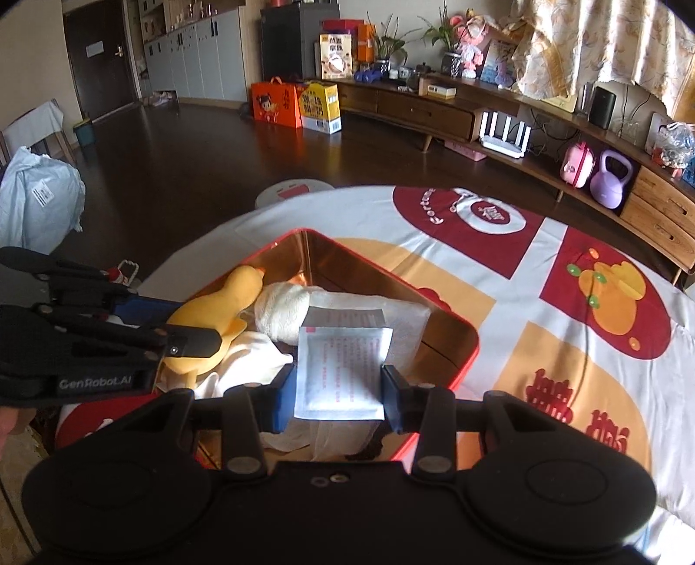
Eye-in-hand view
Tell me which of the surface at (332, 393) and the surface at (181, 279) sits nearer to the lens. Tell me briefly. Looks like the surface at (332, 393).
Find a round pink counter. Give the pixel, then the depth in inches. I can't spot any round pink counter.
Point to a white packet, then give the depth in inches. (342, 370), 6 inches
